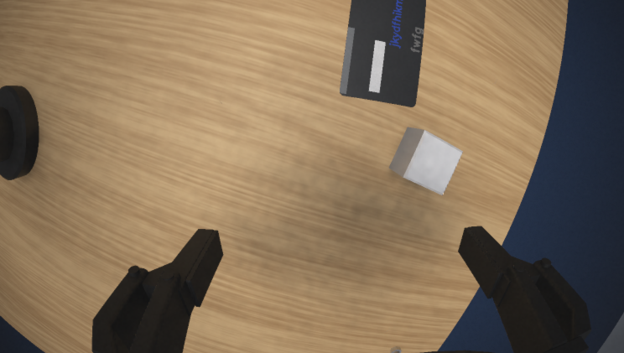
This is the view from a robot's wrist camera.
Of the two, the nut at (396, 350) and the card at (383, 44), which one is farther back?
nut
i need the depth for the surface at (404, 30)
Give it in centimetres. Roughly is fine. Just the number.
17
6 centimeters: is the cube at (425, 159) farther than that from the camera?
yes
